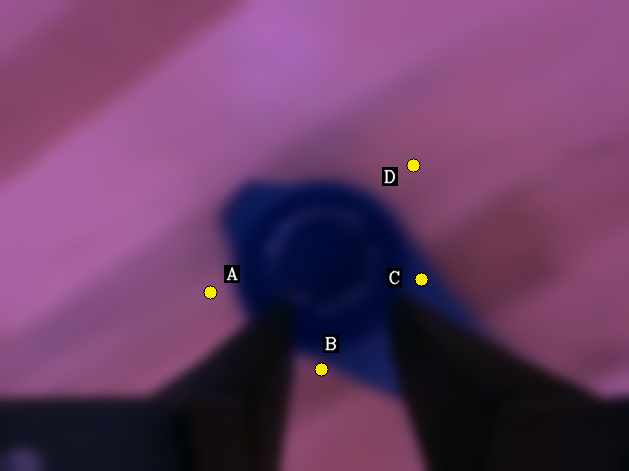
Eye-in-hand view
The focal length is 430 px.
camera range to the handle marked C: 14.3 centimeters
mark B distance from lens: 15.3 centimeters
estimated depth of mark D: 13.7 centimeters
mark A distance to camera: 14.8 centimeters
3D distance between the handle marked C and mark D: 3.8 centimeters
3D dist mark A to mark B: 4.9 centimeters
